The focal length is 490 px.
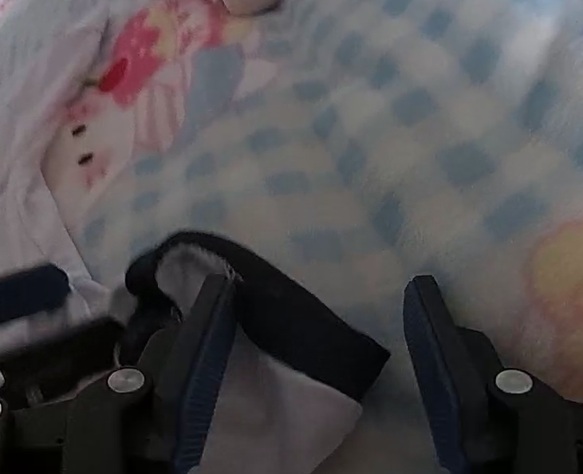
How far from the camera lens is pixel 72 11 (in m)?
0.47

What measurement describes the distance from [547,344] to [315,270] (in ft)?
0.23

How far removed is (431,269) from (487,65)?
0.06m

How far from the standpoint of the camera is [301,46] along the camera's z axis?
0.716ft

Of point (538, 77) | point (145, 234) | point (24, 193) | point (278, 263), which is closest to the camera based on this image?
point (538, 77)

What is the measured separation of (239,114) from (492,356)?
155 millimetres

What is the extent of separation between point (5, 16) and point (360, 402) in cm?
85.5

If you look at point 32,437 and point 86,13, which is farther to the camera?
point 86,13

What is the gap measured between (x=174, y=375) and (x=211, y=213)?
9.6 centimetres

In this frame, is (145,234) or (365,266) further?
(145,234)

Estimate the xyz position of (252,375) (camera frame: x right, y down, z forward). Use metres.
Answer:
(-0.010, 0.036, 0.123)

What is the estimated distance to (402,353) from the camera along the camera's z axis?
0.386ft

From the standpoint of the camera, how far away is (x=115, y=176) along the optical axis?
227mm

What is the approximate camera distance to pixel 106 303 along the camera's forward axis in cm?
16.5

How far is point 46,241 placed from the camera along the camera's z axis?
0.725ft

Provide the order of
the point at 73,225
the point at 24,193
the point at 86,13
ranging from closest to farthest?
the point at 73,225
the point at 24,193
the point at 86,13

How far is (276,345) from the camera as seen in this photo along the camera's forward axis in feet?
0.39

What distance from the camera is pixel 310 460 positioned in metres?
0.11

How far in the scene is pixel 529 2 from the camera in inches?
4.63

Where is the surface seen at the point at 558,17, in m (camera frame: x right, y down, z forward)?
(0.073, -0.058, 0.109)

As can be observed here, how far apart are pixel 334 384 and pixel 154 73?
230 mm

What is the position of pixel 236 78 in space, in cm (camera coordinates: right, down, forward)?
(-2.7, -7.6, 22.8)
